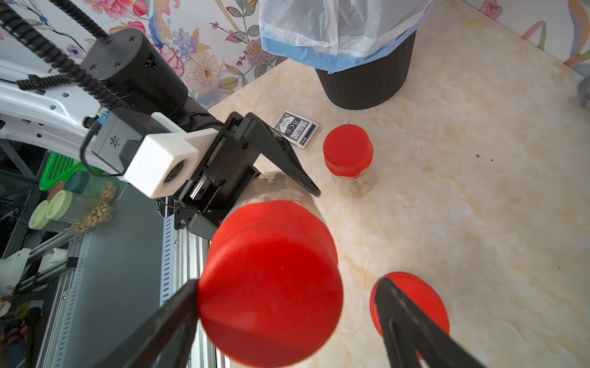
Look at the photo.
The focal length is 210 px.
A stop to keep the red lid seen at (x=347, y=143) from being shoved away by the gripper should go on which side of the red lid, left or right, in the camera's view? Right.
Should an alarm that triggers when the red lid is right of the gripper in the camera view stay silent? No.
